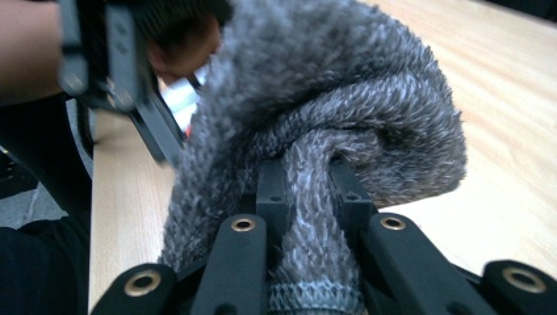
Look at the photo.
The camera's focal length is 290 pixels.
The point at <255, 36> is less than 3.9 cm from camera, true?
No.
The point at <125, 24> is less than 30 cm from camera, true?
Yes.
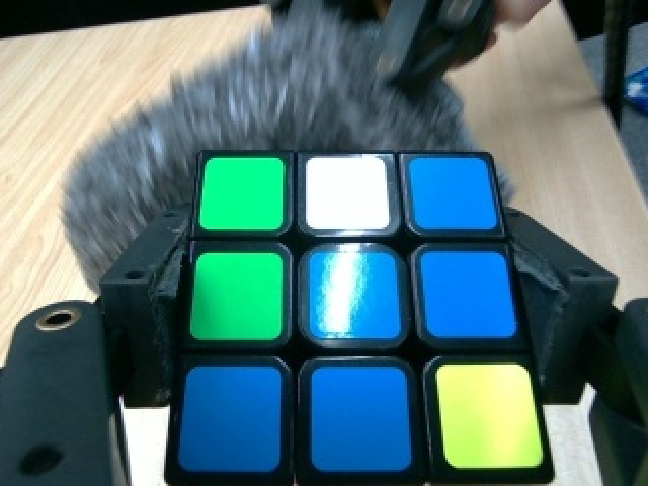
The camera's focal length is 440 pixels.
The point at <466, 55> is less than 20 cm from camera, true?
Yes.
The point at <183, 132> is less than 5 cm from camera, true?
No.
